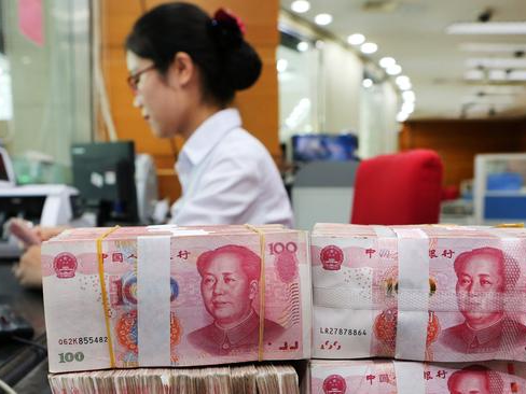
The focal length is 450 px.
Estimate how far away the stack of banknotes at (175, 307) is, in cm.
44.2
